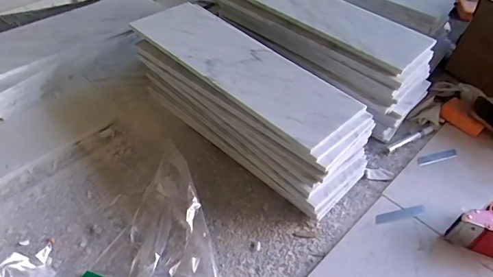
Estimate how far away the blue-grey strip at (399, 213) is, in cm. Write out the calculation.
Edge pixels: (375, 220), (424, 209)
True size ≈ 8.8 cm
Size in the image = √((424 - 375)² + (220 - 209)²) = 50 px
Focal length ≈ 380 px
Distance = focal length × true size / size in the image = 380 × 8.8 / 50 = 66.9 cm
